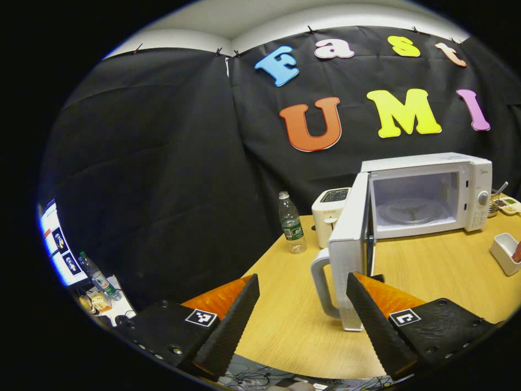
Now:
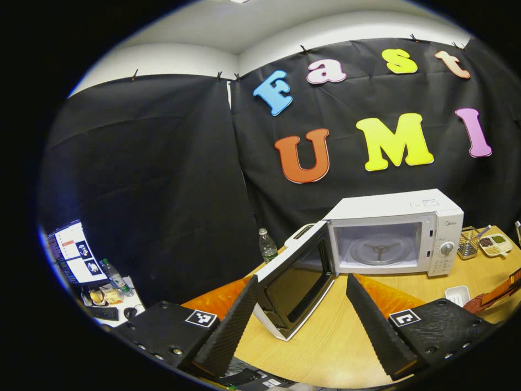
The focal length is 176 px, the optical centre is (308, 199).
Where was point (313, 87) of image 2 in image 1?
[321, 61]
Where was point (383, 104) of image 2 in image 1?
[391, 79]
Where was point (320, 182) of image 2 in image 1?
[331, 150]
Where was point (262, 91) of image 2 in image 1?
[265, 64]
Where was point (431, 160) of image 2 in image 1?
[439, 130]
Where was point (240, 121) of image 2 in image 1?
[240, 93]
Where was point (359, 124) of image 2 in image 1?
[369, 95]
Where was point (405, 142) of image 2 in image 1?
[414, 112]
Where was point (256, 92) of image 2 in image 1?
[258, 65]
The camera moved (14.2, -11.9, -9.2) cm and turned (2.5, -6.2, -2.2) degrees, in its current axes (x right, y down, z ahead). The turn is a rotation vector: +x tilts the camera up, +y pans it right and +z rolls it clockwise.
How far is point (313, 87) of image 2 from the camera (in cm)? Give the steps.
Same point in image 1: (321, 61)
Lens distortion: too large to triangulate
Estimated depth ≈ 77.4 cm
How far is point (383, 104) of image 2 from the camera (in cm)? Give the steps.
Same point in image 1: (391, 79)
Lens distortion: too large to triangulate
Estimated depth ≈ 68.5 cm
